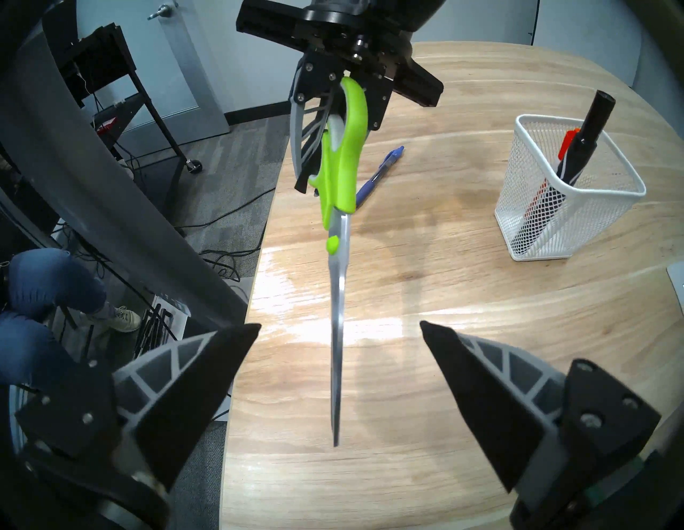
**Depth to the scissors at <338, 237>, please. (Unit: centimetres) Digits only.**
13.1

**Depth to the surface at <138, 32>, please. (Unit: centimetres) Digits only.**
123.1

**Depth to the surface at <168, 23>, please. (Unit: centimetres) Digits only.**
121.6

